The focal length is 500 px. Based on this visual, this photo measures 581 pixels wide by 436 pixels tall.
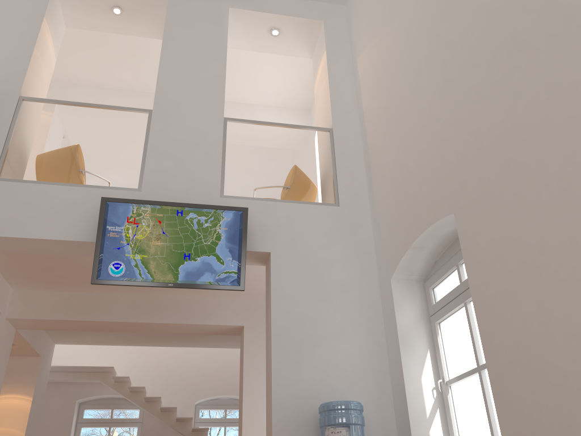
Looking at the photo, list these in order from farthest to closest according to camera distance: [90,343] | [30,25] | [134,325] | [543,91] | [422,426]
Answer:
[90,343] > [134,325] > [30,25] > [422,426] > [543,91]

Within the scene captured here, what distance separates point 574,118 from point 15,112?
17.1 feet

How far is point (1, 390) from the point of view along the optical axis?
8009 mm

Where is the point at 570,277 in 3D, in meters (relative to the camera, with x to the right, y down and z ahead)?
(1.41, 0.30, 2.53)

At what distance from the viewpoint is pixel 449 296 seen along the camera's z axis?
14.3 ft

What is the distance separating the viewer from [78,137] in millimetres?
5347

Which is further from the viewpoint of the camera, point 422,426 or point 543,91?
point 422,426

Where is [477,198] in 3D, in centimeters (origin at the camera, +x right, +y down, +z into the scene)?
(127, -13, 343)

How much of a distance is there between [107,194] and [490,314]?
3730mm

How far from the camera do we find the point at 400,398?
14.5ft

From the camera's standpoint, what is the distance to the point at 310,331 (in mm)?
4764

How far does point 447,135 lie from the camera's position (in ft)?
12.9

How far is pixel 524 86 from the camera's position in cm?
300

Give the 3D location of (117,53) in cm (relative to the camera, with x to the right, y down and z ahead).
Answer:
(-273, -258, 791)

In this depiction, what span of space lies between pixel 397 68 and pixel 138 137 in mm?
2844

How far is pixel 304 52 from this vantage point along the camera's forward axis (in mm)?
7479

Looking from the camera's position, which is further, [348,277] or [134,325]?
[134,325]

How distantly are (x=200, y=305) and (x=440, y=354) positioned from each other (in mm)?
3794

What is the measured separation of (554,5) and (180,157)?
3791mm

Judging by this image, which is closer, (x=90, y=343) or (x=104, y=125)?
(x=104, y=125)

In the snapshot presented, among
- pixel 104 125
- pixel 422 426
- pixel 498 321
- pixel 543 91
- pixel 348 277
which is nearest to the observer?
pixel 543 91

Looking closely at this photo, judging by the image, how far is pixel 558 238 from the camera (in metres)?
2.63

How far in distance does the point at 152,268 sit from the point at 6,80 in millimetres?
2816
